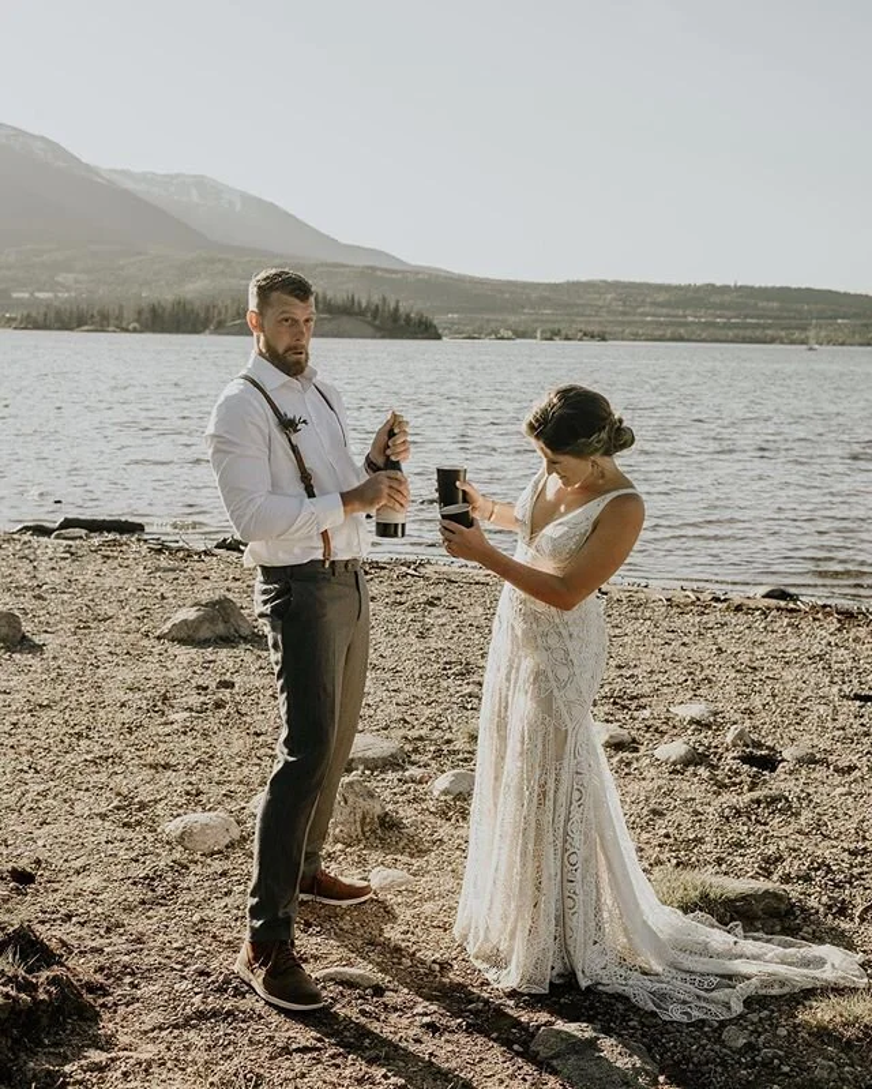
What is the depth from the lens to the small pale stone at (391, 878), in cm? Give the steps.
Opposite edges: (368, 880), (414, 880)
Physical size across the view ≈ 21.2 cm
Size in the image = 414 − 368 = 46 px
Focal length ≈ 1340 px
Distance = focal length × physical size ÷ size in the image = 1340 × 21.2 ÷ 46 = 617.6 cm
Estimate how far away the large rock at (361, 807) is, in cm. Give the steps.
Opposite edges: (355, 776), (355, 845)
Physical size across the view ≈ 34.8 cm
Size in the image = 845 − 776 = 69 px
Distance = focal length × physical size ÷ size in the image = 1340 × 34.8 ÷ 69 = 675.8 cm
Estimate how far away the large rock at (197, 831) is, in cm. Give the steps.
Opposite edges: (164, 834), (241, 831)
Physical size across the view ≈ 37.7 cm
Size in the image = √((241 − 164)² + (834 − 831)²) = 77 px
Distance = focal length × physical size ÷ size in the image = 1340 × 37.7 ÷ 77 = 656.1 cm
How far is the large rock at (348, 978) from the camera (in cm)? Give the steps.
Opposite edges: (313, 975), (383, 984)
Physical size across the view ≈ 27.1 cm
Size in the image = √((383 − 313)² + (984 − 975)²) = 71 px
Distance = focal length × physical size ÷ size in the image = 1340 × 27.1 ÷ 71 = 511.5 cm
